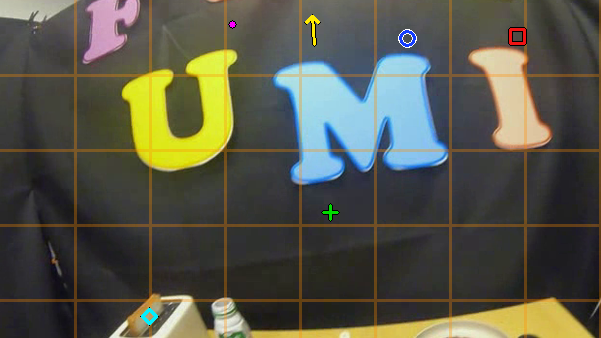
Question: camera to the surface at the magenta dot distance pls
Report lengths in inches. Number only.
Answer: 28.7

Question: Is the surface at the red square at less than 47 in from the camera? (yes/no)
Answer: yes

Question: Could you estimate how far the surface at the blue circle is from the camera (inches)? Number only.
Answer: 27.5

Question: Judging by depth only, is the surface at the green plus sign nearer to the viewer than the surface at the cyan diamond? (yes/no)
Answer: no

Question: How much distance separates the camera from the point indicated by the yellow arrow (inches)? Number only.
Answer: 28.2

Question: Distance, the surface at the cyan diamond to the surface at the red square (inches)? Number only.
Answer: 45.8

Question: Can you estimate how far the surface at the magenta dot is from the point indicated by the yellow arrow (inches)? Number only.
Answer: 7.8

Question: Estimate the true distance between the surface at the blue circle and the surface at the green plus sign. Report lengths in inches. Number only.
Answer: 21.0

